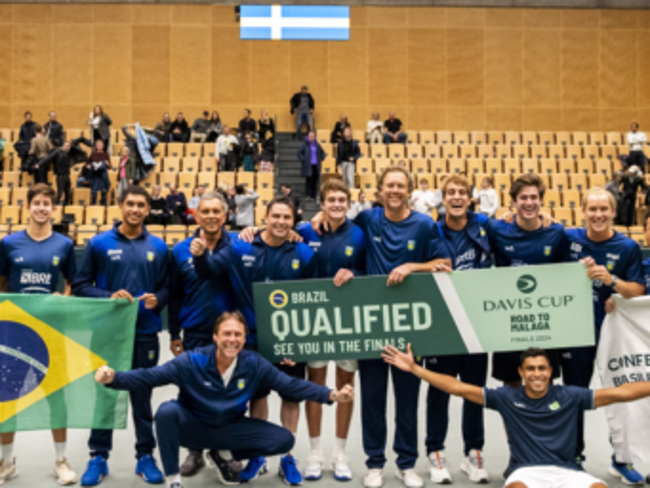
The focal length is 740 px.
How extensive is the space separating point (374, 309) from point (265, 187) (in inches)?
523

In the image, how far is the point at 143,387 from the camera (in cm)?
560

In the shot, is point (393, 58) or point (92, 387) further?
point (393, 58)

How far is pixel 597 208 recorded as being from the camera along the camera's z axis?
589cm

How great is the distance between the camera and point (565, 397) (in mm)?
5358

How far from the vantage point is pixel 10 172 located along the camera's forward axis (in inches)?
764

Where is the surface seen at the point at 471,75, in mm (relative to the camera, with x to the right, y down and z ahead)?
(4742, -5465, 24007)

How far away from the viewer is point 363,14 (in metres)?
23.7

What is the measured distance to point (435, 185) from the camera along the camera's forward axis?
19.2 meters

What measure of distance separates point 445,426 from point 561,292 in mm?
1419

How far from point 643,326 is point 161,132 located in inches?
657

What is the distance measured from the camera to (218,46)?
928 inches

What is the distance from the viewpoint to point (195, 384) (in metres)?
5.57

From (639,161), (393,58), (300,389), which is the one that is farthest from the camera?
(393,58)

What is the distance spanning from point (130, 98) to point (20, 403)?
1896 centimetres

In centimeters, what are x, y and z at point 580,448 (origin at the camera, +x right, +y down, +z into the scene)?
(201, 161, 595)

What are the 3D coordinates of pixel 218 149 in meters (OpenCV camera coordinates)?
(-2.83, -2.50, 19.59)

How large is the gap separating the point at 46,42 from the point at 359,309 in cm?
2088

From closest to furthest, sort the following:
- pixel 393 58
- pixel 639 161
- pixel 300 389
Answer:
pixel 300 389 → pixel 639 161 → pixel 393 58

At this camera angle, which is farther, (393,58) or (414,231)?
(393,58)

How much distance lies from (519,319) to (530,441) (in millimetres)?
946

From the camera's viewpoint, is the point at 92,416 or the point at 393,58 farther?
the point at 393,58

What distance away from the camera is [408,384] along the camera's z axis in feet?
19.4
